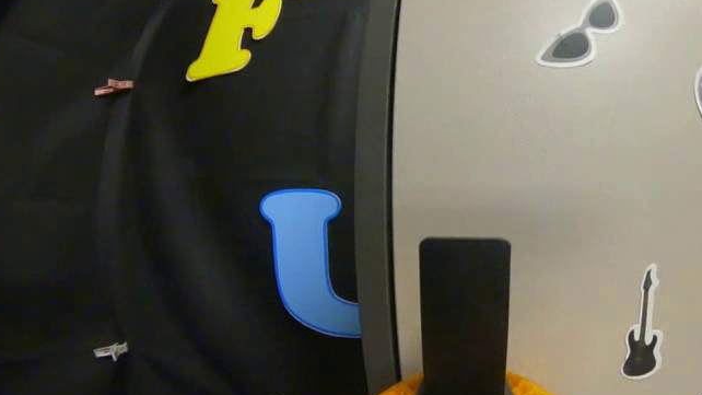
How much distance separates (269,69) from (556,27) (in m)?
0.659

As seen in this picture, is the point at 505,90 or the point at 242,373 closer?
the point at 505,90

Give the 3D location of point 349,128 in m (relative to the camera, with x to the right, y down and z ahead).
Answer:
(-0.008, -0.140, 0.635)

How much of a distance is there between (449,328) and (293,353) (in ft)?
2.034

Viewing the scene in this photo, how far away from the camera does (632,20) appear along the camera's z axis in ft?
0.354

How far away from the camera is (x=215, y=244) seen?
0.687m

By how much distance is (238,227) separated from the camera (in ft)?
2.220

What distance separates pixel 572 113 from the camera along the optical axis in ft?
0.390

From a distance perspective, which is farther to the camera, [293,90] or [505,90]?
[293,90]

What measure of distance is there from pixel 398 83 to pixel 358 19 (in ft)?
2.033

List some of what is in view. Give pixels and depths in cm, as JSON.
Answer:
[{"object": "black upright handle", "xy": [465, 306], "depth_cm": 10.1}, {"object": "beige cabinet door", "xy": [634, 175], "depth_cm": 10.8}]

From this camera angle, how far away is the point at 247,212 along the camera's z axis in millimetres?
674

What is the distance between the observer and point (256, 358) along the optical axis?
650mm

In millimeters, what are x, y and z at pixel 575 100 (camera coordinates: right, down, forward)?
(86, -48, 119)

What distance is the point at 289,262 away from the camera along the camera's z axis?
63.3 cm

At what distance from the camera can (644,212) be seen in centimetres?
10.5

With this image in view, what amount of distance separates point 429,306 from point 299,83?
64.8 cm
